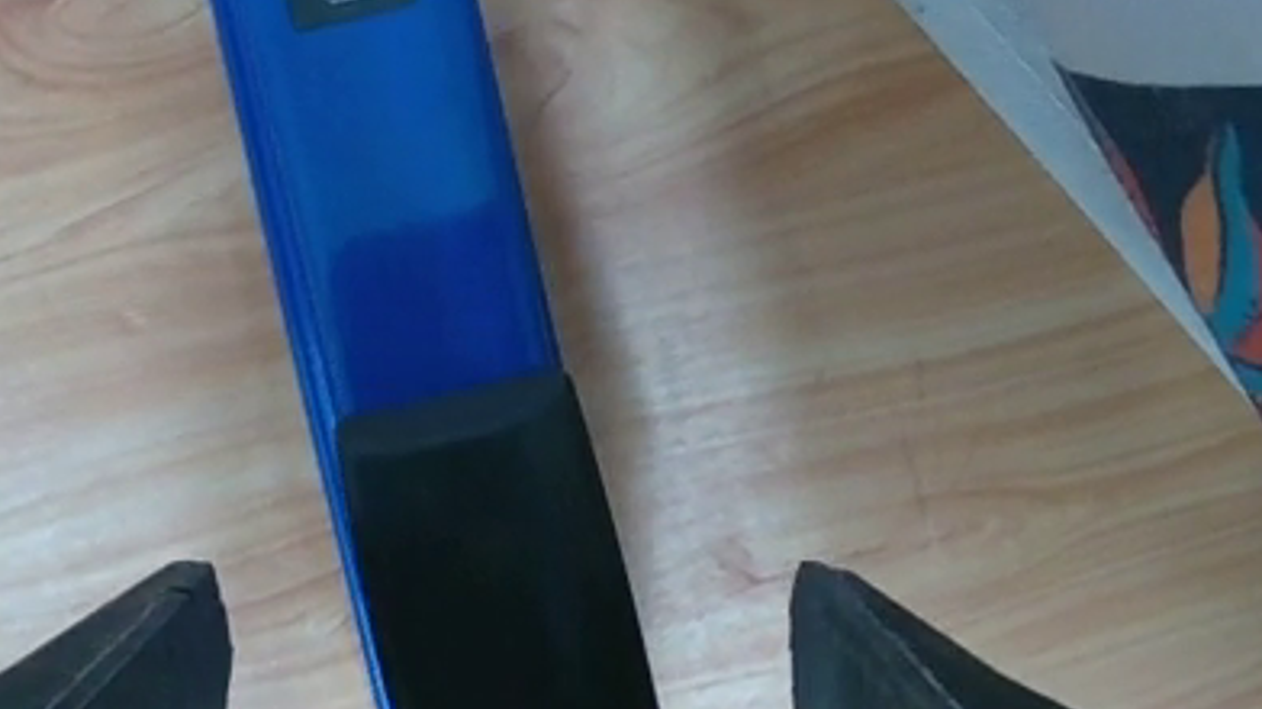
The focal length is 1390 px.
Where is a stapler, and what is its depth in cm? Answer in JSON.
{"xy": [384, 153], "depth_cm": 14.3}
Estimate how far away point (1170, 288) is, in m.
0.198
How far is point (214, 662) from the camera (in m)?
0.143
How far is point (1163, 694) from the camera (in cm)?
21.5
